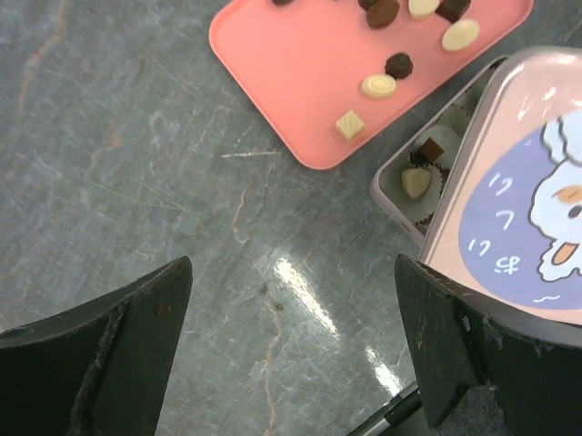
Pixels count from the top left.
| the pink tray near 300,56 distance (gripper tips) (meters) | 0.324 |
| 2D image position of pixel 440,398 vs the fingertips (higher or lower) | lower |
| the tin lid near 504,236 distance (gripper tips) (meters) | 0.166 |
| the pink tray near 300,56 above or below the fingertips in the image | above |
